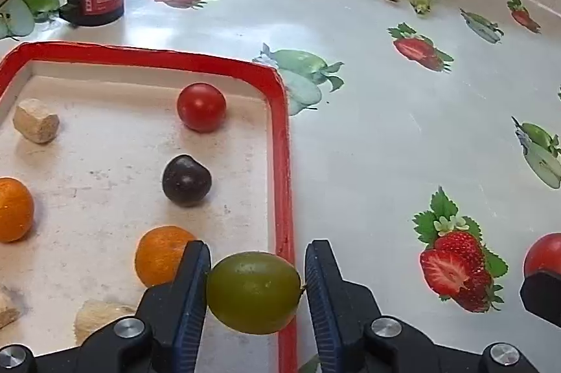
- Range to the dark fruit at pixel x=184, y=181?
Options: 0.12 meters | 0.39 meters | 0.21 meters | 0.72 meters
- 0.21 meters
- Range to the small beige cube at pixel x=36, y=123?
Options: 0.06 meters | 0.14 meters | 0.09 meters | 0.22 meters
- 0.22 meters
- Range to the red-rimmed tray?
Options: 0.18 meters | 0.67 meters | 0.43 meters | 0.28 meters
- 0.28 meters
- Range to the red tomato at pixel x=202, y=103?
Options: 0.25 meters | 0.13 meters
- 0.25 meters
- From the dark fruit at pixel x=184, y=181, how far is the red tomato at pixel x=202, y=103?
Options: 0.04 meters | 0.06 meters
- 0.06 meters
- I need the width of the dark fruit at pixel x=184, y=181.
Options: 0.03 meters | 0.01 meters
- 0.03 meters
